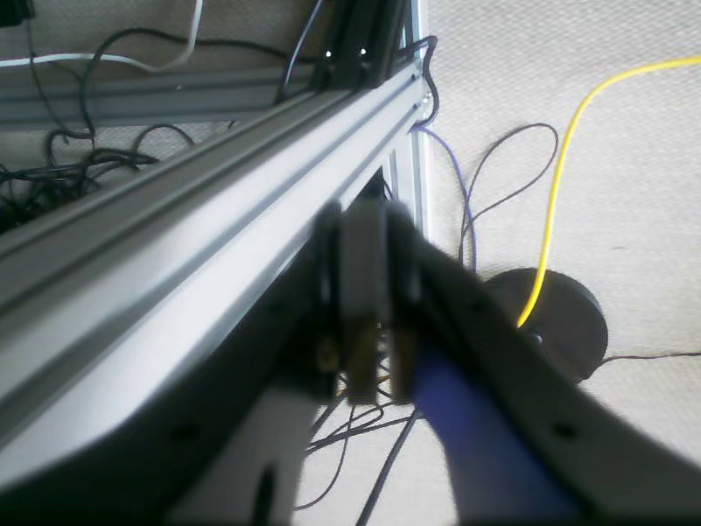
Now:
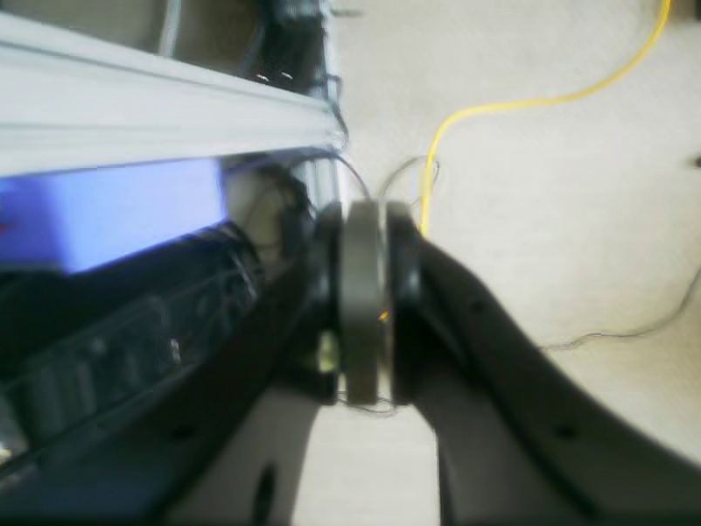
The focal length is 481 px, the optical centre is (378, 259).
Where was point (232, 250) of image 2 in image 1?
hidden
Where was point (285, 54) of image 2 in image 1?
[361, 13]
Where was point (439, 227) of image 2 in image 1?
[551, 213]
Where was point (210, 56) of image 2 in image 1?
out of view
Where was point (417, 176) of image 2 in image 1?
[527, 147]
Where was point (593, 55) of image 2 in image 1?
out of view
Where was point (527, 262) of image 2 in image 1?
[660, 259]
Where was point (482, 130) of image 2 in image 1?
[626, 90]
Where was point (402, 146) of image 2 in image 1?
[509, 110]
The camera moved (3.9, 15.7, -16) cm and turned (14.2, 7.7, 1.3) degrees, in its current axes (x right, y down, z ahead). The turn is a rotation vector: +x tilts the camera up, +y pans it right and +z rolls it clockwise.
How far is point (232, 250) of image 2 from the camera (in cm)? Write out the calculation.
Same point in image 1: hidden, so can't triangulate
Depth ≈ 80.3 cm
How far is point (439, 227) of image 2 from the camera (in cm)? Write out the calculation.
Same point in image 1: (551, 213)
Lens distortion: small
Without the rotation = (551, 213) rotated by (-14.2, -7.7, -1.3) degrees = (482, 329)
Parallax in y = 329 − 227 = 102 px
Pixels from centre = 329 − 259 = 70 px
Depth = (focal length × move down − pixels from centre × move ahead) / parallax = (481 × 15.7 − 70 × (-16)) / 102 = (7551.7 − (-1120)) / 102 = 8671.7 / 102 = 85.0 cm
